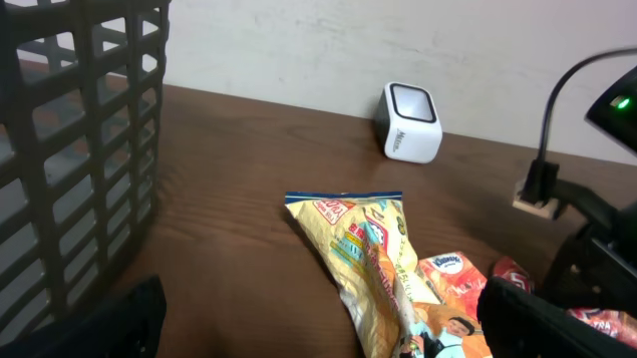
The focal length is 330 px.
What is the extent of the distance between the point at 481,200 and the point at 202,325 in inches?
16.18

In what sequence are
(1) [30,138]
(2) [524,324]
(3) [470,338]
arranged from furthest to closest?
1. (3) [470,338]
2. (1) [30,138]
3. (2) [524,324]

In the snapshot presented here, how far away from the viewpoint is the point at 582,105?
654 millimetres

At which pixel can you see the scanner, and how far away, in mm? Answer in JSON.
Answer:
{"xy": [411, 121], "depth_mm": 494}

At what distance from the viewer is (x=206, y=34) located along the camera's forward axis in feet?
1.73

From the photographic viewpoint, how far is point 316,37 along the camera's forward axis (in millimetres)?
542

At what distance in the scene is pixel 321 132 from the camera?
0.54 metres

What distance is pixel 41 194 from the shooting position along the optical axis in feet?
0.43

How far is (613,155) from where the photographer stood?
73.3 cm

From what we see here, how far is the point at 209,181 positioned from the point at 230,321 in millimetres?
180

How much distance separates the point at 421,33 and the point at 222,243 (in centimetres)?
47.4

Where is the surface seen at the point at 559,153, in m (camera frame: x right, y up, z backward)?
(0.532, 0.055, -0.708)

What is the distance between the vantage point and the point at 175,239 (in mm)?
304

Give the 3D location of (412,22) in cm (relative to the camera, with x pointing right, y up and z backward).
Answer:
(15.7, 26.1, -54.0)

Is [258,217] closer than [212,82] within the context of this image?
Yes

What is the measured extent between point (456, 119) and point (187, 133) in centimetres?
50.5

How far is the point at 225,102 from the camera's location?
557 millimetres

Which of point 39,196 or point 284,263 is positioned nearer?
point 39,196
